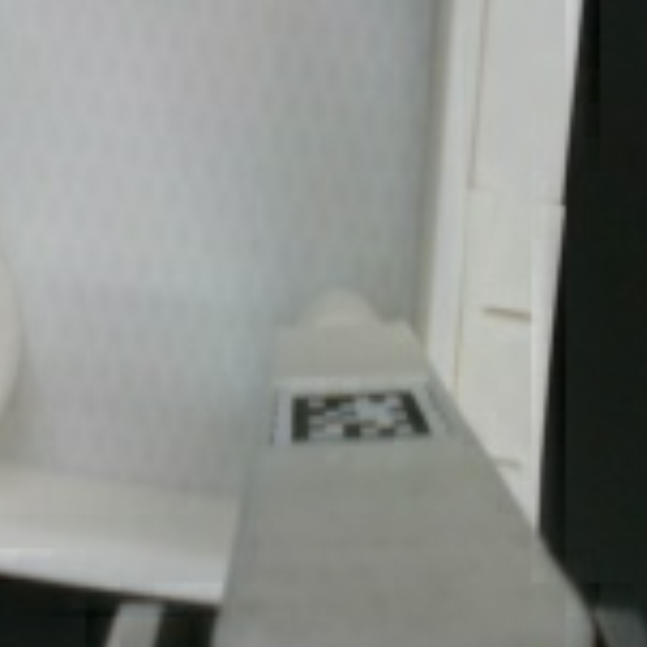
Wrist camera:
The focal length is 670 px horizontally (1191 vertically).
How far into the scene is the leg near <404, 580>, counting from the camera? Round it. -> 3 inches.
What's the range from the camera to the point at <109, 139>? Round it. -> 7 inches.
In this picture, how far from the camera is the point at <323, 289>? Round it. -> 7 inches.
